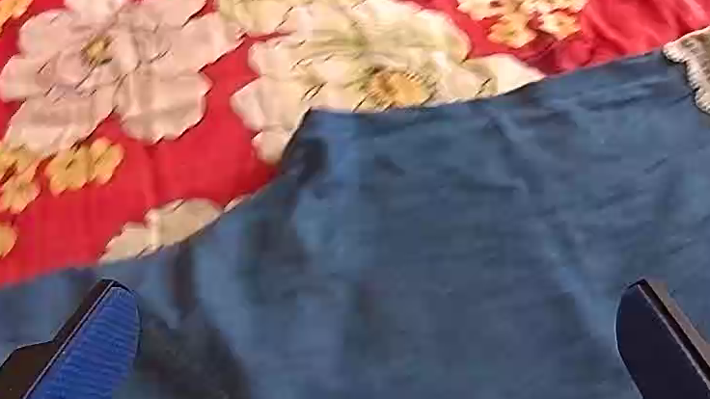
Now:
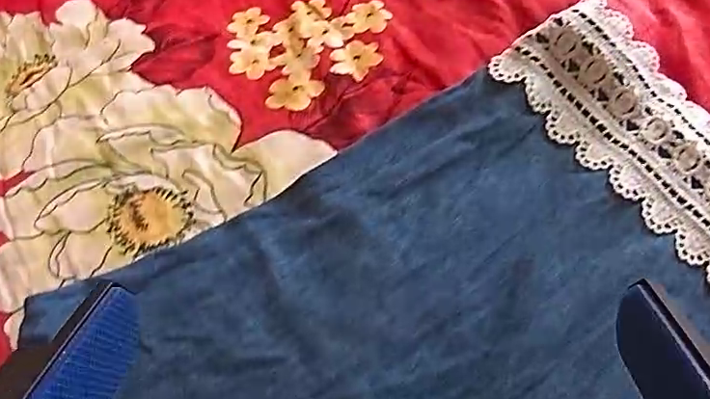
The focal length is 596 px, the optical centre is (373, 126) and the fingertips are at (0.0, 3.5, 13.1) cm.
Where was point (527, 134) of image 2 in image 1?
[684, 97]
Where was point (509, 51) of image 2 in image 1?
[677, 42]
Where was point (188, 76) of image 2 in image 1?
[426, 2]
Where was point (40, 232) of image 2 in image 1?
[295, 78]
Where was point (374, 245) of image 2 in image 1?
[583, 134]
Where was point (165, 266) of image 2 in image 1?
[419, 118]
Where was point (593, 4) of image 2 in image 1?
out of view
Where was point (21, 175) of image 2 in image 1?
[276, 34]
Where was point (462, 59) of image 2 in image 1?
[639, 42]
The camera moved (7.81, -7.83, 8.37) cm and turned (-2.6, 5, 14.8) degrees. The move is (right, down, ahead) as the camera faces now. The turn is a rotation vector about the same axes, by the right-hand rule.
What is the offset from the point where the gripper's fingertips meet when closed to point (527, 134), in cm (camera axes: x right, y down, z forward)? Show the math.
Same point in image 1: (684, 97)
Lens distortion: too large to triangulate
Depth: about 24.6 cm
Right of the camera: about 6.5 cm
Down from the camera: about 0.4 cm
From the fingertips = (right, down, depth) - fingertips = (6.5, 0.4, 24.6) - (0.0, 3.5, 13.1) = (6.5, -3.1, 11.5) cm
Between the fingers? no
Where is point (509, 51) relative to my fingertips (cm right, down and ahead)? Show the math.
Same point in image 1: (677, 42)
Lens distortion: too large to triangulate
Depth: about 26.3 cm
Right of the camera: about 6.2 cm
Down from the camera: about -3.4 cm
From the fingertips = (right, down, depth) - fingertips = (6.2, -3.4, 26.3) - (0.0, 3.5, 13.1) = (6.2, -6.9, 13.2) cm
Between the fingers? no
